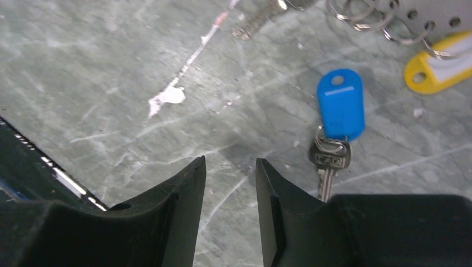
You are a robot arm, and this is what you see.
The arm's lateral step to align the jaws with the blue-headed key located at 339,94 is 57 mm to the right.
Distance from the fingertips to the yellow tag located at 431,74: 117 mm.
